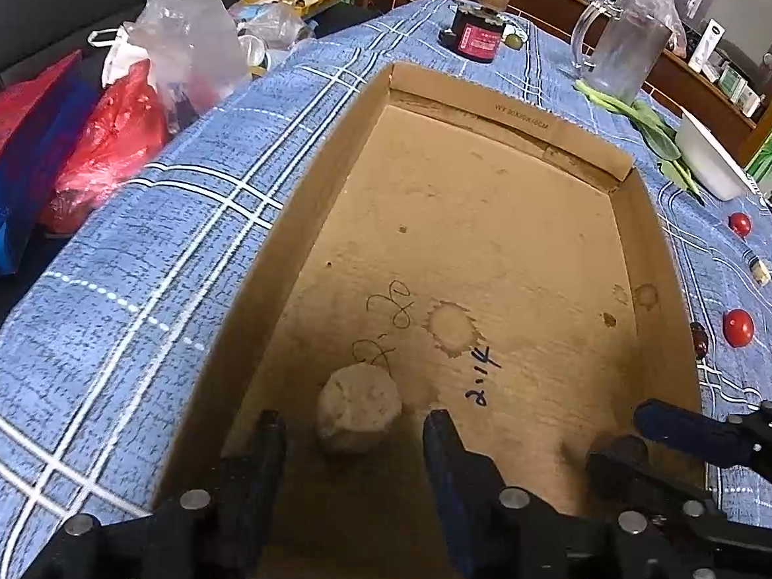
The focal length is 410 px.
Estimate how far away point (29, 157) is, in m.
0.382
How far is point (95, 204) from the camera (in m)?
0.484
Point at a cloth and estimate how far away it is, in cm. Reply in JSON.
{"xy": [105, 293], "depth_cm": 14.5}
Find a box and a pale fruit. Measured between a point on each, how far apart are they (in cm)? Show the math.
Box: pixel (489, 241), depth ≈ 21.1 cm
Pale fruit: pixel (357, 408), depth ≈ 12.0 cm
Gap across the image ≈ 10.0 cm
Depth gap = 21.1 − 12.0 = 9.1 cm
Distance = √(gap across the image² + depth gap²) = √(10.0² + 9.1²) = 13.5 cm
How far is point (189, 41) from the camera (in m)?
0.493
